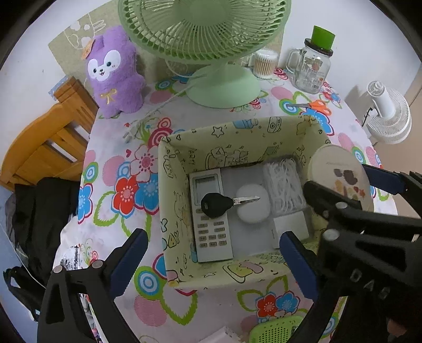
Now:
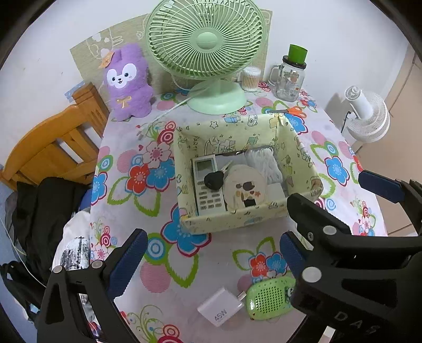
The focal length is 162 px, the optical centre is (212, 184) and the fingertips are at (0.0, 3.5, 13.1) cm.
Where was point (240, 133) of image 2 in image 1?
[255, 141]
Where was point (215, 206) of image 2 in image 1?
[218, 244]
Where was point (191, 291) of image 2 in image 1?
[189, 329]
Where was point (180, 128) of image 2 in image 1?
[168, 139]
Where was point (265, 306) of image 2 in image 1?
out of view
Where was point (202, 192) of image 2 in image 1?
[201, 224]
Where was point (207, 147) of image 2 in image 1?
[209, 160]
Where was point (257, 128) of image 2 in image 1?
[280, 135]
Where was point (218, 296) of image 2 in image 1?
[218, 340]
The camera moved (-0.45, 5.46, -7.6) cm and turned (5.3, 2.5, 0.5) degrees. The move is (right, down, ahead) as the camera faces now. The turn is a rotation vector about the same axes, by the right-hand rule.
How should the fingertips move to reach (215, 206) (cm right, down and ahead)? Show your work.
Same point in image 1: (218, 244)
Lens distortion: small
Without the rotation = (218, 244) rotated by (-5.3, -2.5, -0.5) degrees = (212, 262)
Shift in y = 262 - 206 = 56 px
Pixels from centre = 262 - 184 = 78 px
Depth = (focal length × move down - pixels from centre × move ahead) / shift = (162 × 5.46 - 78 × (-7.6)) / 56 = (884.52 - (-592.8)) / 56 = 1477.32 / 56 = 26.4 cm
Right of the camera = (x - centre x) × depth / focal length = (215 - 212) × 26.4 / 162 = 0.5 cm
Down from the camera = (y - centre y) × depth / focal length = (206 - 184) × 26.4 / 162 = 3.6 cm
From the fingertips = (right, down, depth) - fingertips = (0.5, 3.6, 26.4) - (0.0, 3.5, 13.1) = (0.5, 0.1, 13.3) cm
Between the fingers? no
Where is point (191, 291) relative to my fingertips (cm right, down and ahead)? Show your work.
Same point in image 1: (189, 329)
Lens distortion: too large to triangulate
Depth ≈ 22.0 cm
Right of the camera ≈ -3.5 cm
Down from the camera ≈ 17.4 cm
From the fingertips = (right, down, depth) - fingertips = (-3.5, 17.4, 22.0) - (0.0, 3.5, 13.1) = (-3.5, 13.9, 8.9) cm
Between the fingers? no
